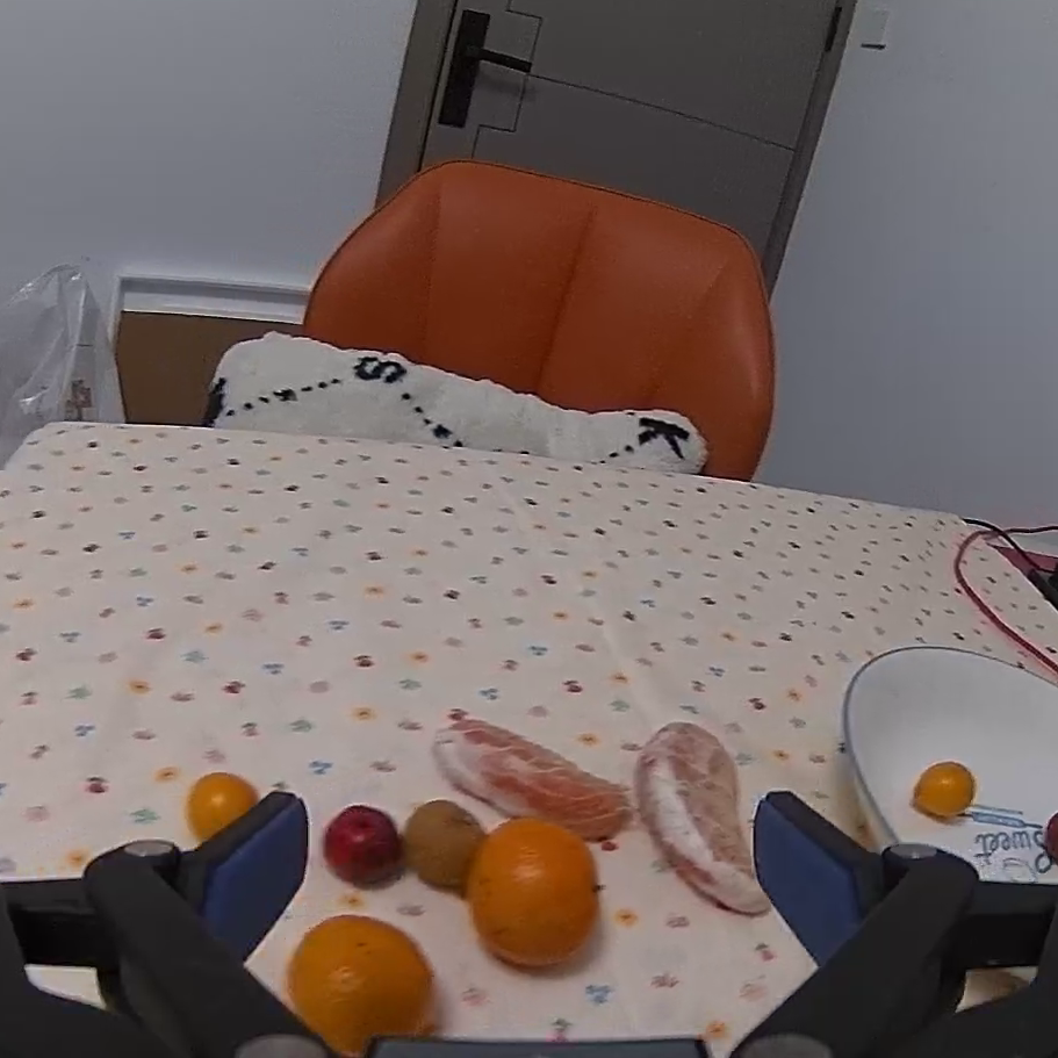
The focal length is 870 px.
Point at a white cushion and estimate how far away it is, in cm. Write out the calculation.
Location: (454, 404)
Edge pixels: (212, 377), (694, 425)
Apparent span = sqrt((694 - 212)^2 + (425 - 377)^2) = 484 px
Actual span ≈ 46.6 cm
Distance = focal length * actual span / apparent span = 870 * 46.6 / 484 = 83.8 cm
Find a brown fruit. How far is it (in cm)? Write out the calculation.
Location: (444, 844)
Edge pixels: (424, 881), (457, 805)
Apparent span = sqrt((457 - 424)^2 + (881 - 805)^2) = 83 px
Actual span ≈ 2.6 cm
Distance = focal length * actual span / apparent span = 870 * 2.6 / 83 = 27.3 cm
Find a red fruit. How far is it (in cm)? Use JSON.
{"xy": [364, 844], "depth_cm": 25.5}
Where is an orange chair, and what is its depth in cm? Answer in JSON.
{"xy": [546, 312], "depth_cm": 87.4}
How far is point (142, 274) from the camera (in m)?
1.496
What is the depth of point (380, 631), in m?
0.376
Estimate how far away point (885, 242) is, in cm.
143.9
